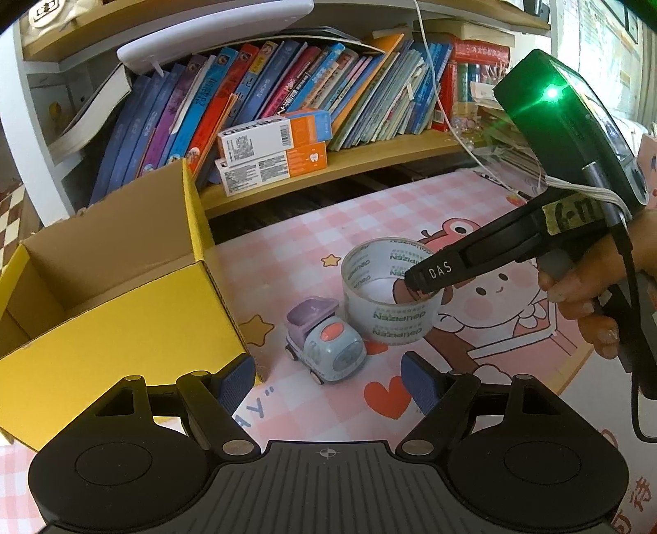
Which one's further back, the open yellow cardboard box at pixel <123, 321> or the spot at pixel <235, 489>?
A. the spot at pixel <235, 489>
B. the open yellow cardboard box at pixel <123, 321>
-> B
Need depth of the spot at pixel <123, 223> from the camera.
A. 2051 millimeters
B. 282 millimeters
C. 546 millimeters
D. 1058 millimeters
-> B
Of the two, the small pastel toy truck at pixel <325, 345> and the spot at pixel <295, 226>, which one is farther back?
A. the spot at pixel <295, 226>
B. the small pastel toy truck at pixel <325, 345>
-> A
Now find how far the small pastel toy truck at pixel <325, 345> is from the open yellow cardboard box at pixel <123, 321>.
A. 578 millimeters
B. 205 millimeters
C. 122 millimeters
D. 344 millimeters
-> C
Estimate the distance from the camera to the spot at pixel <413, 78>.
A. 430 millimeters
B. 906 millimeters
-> A
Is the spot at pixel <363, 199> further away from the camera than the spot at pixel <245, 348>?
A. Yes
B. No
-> A
